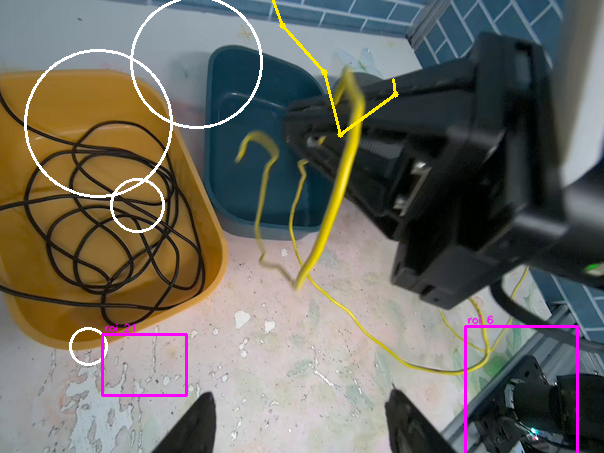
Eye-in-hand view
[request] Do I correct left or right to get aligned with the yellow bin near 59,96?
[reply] left
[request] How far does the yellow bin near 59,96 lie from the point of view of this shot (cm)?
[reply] 26.3
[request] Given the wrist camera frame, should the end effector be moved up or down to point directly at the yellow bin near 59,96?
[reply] up
